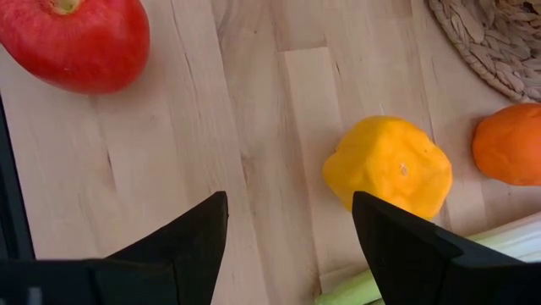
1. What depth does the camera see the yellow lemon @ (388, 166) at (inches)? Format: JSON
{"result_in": 6.5}
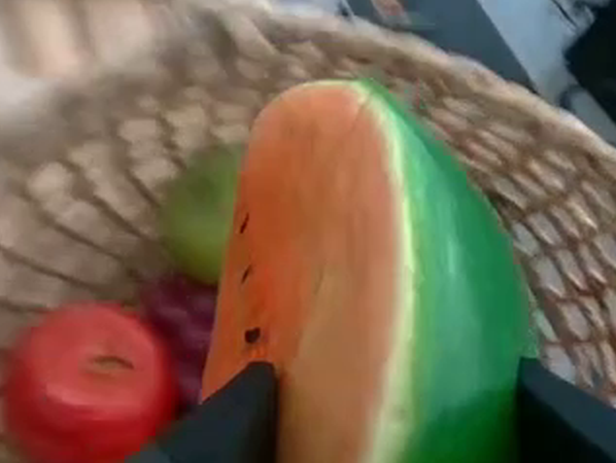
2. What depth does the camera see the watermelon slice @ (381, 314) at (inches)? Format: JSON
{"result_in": 3.2}
